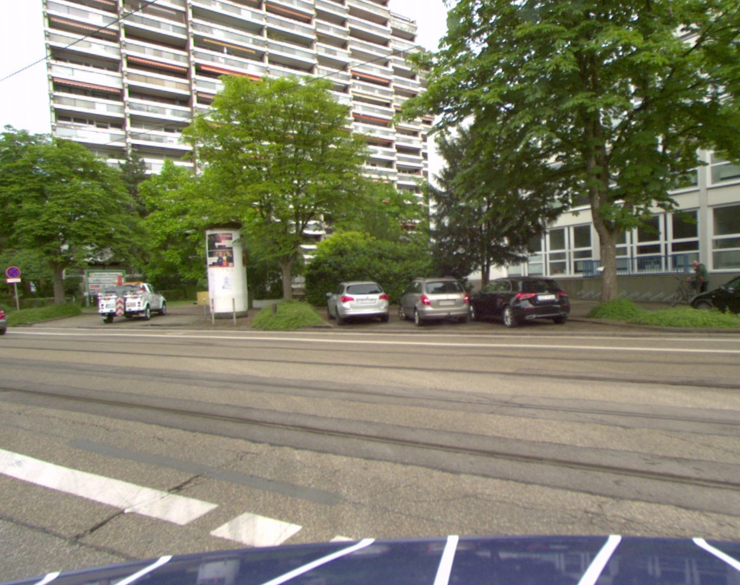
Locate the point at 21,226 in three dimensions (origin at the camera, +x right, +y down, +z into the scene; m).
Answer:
(-17.70, -3.43, 28.98)

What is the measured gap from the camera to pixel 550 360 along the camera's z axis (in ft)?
27.2

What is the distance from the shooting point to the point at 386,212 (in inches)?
1913

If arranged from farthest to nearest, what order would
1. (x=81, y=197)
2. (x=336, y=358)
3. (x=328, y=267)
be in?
(x=81, y=197), (x=328, y=267), (x=336, y=358)

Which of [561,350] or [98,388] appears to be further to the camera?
[561,350]

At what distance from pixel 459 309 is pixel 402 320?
3.53m

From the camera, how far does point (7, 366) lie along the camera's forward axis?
12.2m

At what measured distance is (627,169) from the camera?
12304 mm

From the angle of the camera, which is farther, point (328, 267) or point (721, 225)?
point (328, 267)

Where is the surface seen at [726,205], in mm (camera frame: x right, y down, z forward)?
(15169, -3706, 17958)

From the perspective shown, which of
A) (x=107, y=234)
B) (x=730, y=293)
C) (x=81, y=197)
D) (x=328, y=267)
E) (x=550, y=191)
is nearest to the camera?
(x=730, y=293)

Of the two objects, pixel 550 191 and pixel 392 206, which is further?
pixel 392 206

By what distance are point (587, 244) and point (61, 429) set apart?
28826 mm

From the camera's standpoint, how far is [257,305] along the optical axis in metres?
28.6

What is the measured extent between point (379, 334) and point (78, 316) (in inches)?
984

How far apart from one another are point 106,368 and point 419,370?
264 inches

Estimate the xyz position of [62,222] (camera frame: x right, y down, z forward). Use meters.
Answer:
(-15.59, -3.62, 28.56)

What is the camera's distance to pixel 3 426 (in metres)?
6.64

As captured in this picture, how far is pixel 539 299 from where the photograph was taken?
482 inches

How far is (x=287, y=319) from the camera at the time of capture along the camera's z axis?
57.2 feet

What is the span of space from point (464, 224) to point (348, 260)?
8.80 meters

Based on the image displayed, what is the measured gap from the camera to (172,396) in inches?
297

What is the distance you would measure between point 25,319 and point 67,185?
7686 mm
